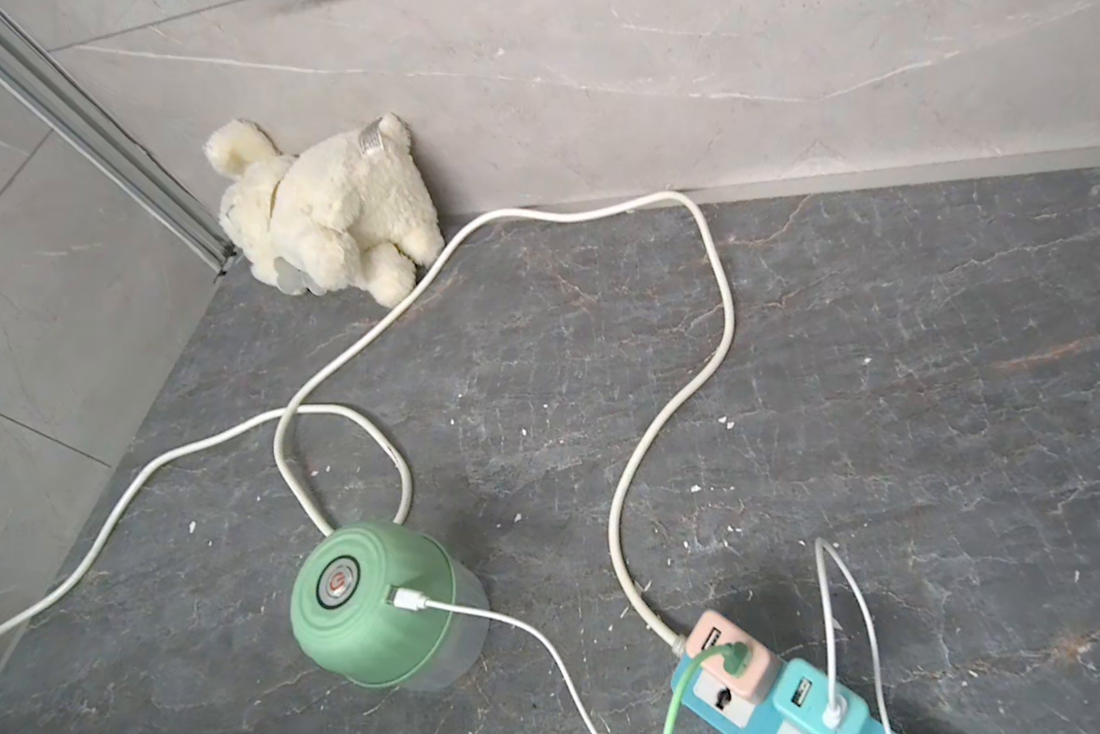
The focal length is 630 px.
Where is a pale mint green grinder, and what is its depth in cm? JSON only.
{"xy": [387, 646], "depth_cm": 34.3}
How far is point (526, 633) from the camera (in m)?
0.431
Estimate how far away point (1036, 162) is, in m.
0.503
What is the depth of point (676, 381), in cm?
49.4
